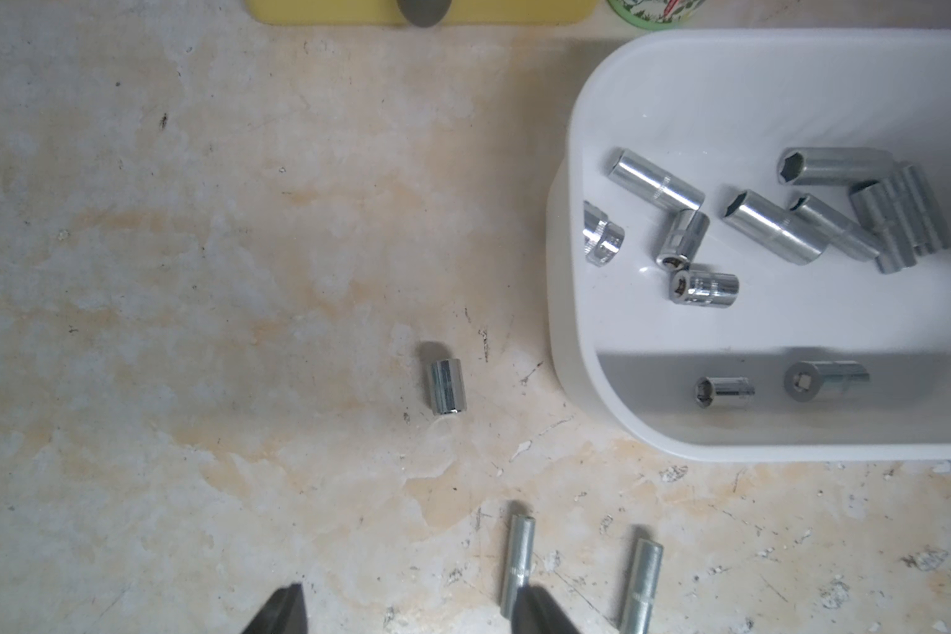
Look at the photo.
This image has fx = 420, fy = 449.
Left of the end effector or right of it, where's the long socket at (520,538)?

Right

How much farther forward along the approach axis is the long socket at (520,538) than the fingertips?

9 centimetres

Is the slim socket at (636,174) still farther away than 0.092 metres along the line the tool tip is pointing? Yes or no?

Yes

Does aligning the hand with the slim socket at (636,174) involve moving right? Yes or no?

Yes

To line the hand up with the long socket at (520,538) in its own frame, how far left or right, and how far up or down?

Right: 5 centimetres; down: 7 centimetres

